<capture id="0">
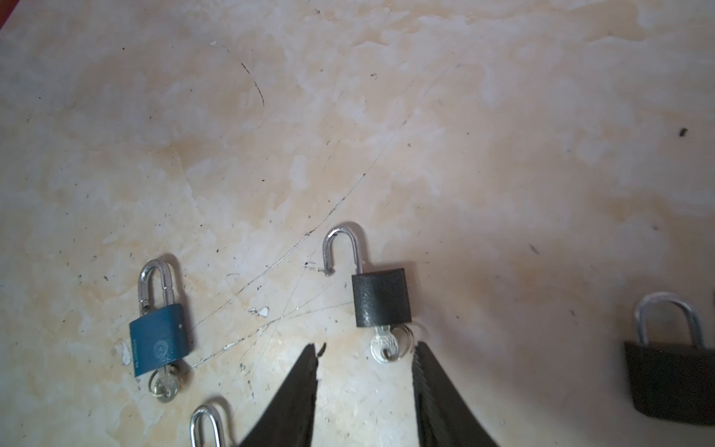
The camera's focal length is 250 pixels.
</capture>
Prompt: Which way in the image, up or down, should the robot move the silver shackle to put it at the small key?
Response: down

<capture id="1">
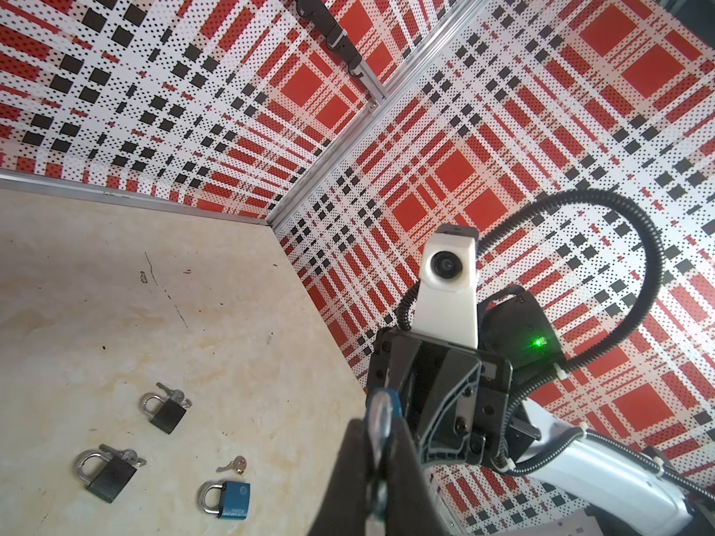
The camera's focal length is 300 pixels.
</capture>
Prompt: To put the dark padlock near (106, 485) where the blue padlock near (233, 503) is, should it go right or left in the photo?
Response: right

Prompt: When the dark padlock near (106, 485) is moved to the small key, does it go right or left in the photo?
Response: right

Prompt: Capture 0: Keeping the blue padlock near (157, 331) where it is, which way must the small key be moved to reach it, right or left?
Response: left

